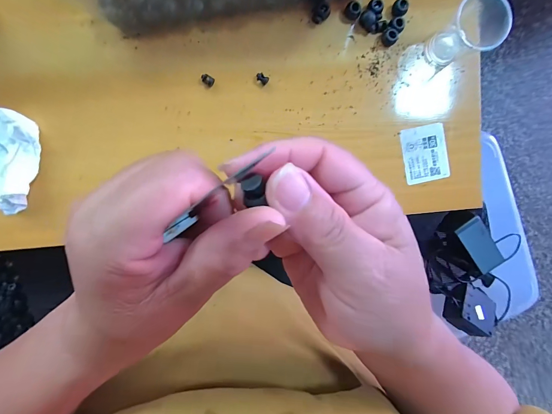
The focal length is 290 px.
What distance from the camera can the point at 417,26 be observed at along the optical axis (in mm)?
304

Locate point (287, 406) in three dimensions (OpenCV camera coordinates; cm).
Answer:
(0.7, 12.5, 18.2)

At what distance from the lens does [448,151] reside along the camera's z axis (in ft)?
1.039

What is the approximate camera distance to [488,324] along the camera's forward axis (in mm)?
538

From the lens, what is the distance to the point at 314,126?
0.302m

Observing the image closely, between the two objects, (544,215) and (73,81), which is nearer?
(73,81)

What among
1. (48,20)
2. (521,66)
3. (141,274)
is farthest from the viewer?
(521,66)

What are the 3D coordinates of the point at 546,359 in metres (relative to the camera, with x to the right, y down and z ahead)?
(0.859, 0.484, 0.922)

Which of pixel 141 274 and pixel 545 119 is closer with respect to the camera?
pixel 141 274

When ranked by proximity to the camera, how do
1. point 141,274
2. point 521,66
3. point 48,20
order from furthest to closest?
point 521,66 → point 48,20 → point 141,274

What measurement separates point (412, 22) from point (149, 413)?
0.404 m

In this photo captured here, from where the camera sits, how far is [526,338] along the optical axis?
90.4 cm

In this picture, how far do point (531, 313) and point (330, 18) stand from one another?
3.566 ft

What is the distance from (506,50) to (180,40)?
0.953m

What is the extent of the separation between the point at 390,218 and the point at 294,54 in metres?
0.237

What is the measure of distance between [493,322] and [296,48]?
0.595m

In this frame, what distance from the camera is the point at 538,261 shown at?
864 millimetres

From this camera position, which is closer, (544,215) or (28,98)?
(28,98)

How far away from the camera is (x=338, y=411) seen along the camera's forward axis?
0.593 feet

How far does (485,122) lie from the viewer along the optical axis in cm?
85.5

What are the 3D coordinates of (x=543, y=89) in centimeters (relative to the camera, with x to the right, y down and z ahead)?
(79.6, -34.9, 86.5)

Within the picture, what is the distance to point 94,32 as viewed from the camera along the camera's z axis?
0.282m

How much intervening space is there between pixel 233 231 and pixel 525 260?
28.89 inches
